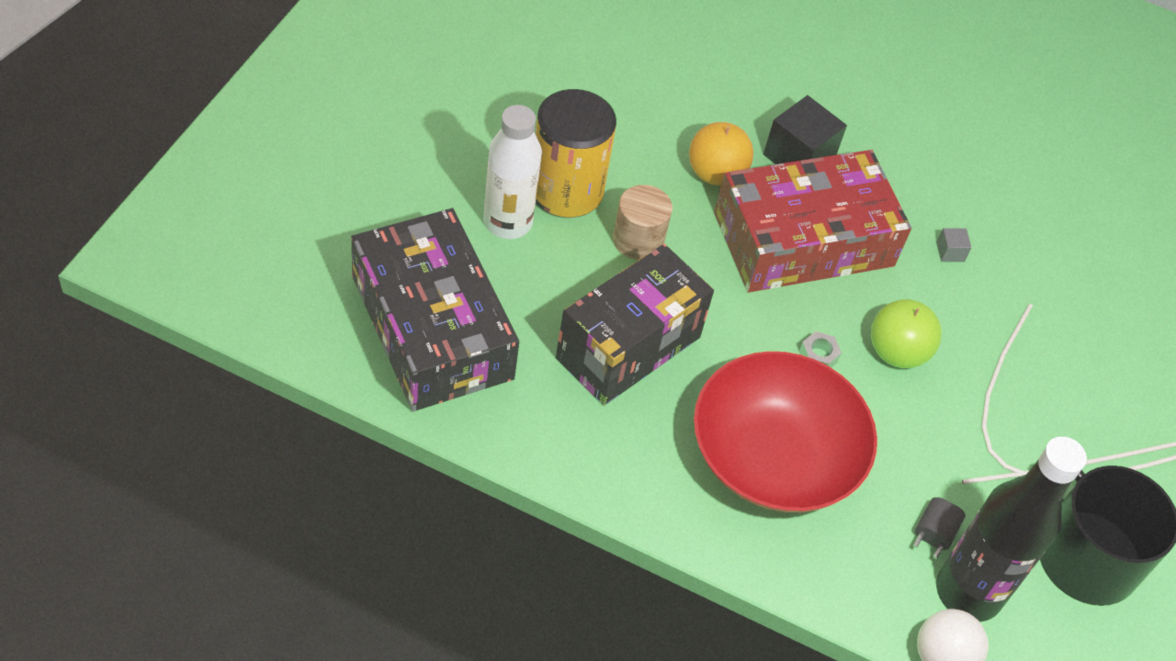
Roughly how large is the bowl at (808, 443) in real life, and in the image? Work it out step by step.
Real size ≈ 16.1 cm
Endpoints: (701, 390), (868, 473)
Size in pixels = √((868 - 701)² + (473 - 390)²) = 186 px
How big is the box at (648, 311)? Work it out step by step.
Real size ≈ 14.4 cm
Endpoints: (567, 369), (698, 276)
Size in pixels = √((698 - 567)² + (369 - 276)²) = 161 px
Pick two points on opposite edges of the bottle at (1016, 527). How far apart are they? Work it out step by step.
Real size ≈ 5.8 cm
Endpoints: (982, 505), (1047, 548)
Size in pixels = √((1047 - 982)² + (548 - 505)²) = 78 px
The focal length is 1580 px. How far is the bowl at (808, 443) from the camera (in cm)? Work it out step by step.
Depth = focal length × real size / size in pixels = 1580 × 16.1 / 186 = 136.8 cm
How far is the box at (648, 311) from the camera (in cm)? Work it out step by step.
Depth = focal length × real size / size in pixels = 1580 × 14.4 / 161 = 141.3 cm
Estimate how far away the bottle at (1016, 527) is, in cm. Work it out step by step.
Depth = focal length × real size / size in pixels = 1580 × 5.8 / 78 = 117.5 cm
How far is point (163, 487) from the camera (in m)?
2.037
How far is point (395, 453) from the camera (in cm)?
210.1
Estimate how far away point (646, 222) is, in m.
1.473
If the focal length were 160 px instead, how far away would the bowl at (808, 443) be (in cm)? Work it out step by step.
Depth = focal length × real size / size in pixels = 160 × 16.1 / 186 = 13.8 cm
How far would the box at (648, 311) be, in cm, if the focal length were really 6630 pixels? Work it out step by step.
Depth = focal length × real size / size in pixels = 6630 × 14.4 / 161 = 593.0 cm
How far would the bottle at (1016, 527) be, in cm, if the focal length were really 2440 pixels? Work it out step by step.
Depth = focal length × real size / size in pixels = 2440 × 5.8 / 78 = 181.4 cm
